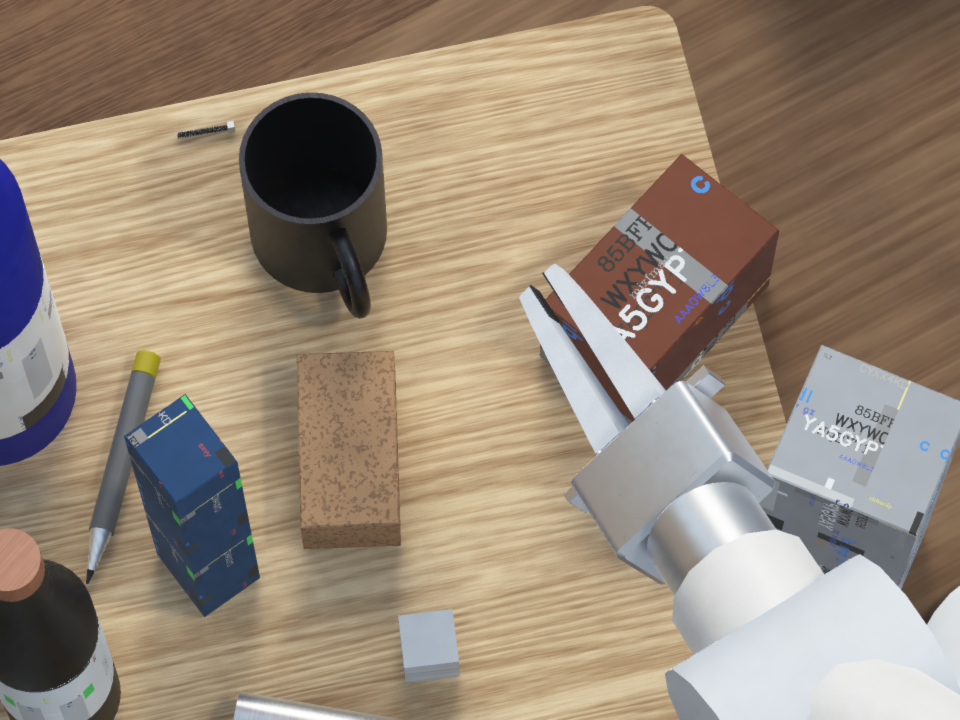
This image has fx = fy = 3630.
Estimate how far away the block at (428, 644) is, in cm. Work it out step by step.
Physical size: about 3.6 cm
Edges: (425, 612), (433, 679)
Size in pixels = sqrt((433 - 425)^2 + (679 - 612)^2) = 67 px
Distance from the camera = focal length * physical size / size in pixels = 3630 * 3.6 / 67 = 195.0 cm
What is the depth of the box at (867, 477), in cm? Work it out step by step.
Physical size: about 7.9 cm
Edges: (779, 441), (934, 505)
Size in pixels = sqrt((934 - 779)^2 + (505 - 441)^2) = 168 px
Distance from the camera = focal length * physical size / size in pixels = 3630 * 7.9 / 168 = 170.7 cm
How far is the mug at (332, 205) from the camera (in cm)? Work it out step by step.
Physical size: about 7.3 cm
Edges: (246, 211), (385, 202)
Size in pixels = sqrt((385 - 246)^2 + (211 - 202)^2) = 139 px
Distance from the camera = focal length * physical size / size in pixels = 3630 * 7.3 / 139 = 190.6 cm
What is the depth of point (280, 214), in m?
1.87
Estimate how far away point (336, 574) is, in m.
1.90
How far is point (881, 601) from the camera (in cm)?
149.6
